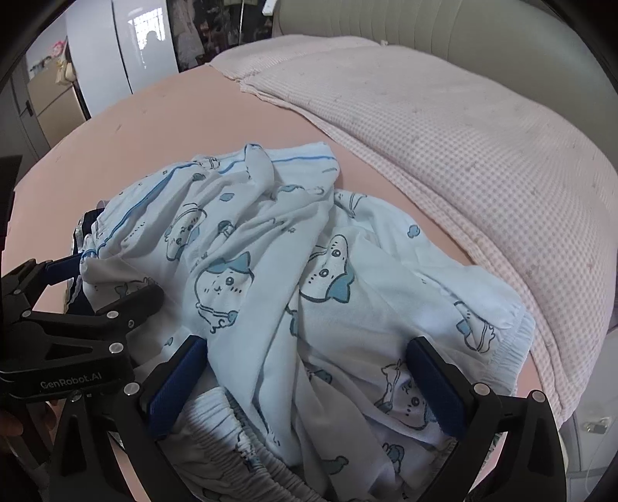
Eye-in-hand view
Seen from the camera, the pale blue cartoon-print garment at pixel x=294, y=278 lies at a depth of 9.9 centimeters.
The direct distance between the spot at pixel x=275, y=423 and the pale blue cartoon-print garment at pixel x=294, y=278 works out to 5.9 centimeters.
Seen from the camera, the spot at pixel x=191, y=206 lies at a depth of 13.6 centimeters.
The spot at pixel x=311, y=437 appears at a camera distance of 7.2 centimeters.
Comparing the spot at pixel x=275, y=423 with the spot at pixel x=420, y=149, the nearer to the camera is the spot at pixel x=275, y=423.
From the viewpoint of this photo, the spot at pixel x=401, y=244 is 12.9 centimeters away.
